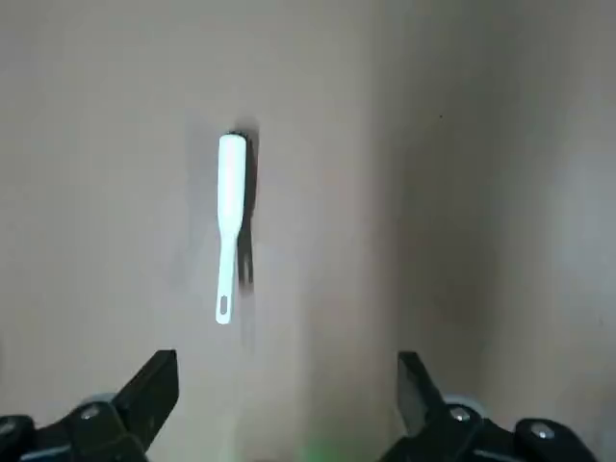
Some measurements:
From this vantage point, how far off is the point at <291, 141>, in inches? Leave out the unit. 23.0
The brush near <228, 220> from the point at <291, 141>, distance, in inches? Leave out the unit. 6.2
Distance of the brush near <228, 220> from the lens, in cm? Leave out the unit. 56.3
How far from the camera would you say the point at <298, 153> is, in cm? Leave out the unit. 58.7
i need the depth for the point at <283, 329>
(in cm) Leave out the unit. 64.3
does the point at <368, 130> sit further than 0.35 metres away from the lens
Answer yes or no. yes
